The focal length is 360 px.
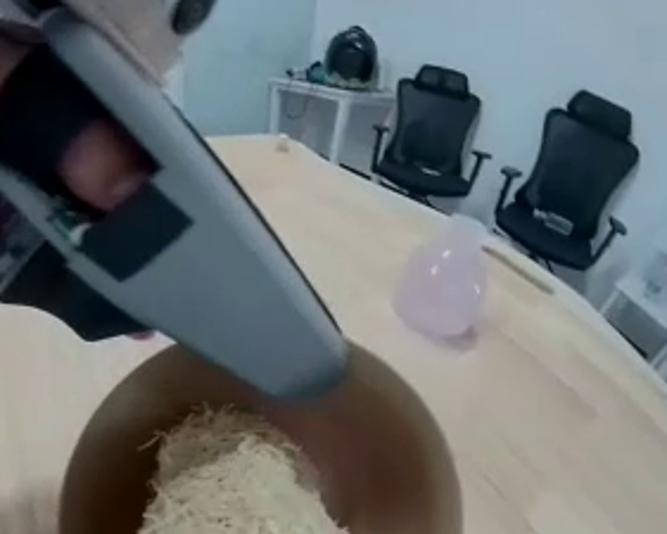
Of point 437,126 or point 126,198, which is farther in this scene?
point 437,126

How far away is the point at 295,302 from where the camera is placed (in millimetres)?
79

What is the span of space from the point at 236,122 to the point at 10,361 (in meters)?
3.017

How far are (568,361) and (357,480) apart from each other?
31.4 cm

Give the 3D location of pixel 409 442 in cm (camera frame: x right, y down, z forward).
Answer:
(2.5, 5.2, 10.1)

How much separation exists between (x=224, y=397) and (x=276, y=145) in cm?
77.9

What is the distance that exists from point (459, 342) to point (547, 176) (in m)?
2.043

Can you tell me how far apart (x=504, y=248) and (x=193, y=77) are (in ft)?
8.792

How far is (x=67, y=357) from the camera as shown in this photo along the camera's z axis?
209mm

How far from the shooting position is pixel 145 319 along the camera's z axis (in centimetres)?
6.8

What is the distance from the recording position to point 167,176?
2.38 inches

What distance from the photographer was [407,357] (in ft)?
0.911

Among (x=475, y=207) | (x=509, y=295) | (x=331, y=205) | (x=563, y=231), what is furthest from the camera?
(x=475, y=207)

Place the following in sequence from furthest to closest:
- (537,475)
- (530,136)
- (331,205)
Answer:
1. (530,136)
2. (331,205)
3. (537,475)

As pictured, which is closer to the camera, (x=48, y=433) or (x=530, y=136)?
(x=48, y=433)

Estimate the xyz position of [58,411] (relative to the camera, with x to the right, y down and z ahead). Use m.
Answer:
(-0.170, 0.079, 0.168)

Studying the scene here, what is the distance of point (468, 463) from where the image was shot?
0.661ft

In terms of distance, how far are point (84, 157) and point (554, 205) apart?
2287 mm

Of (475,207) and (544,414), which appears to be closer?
(544,414)

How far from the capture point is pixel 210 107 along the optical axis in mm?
2700

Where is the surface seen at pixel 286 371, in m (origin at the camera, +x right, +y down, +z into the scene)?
(-0.011, 0.025, 0.085)

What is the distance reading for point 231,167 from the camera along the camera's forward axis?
646mm

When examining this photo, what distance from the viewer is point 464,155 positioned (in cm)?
232.9
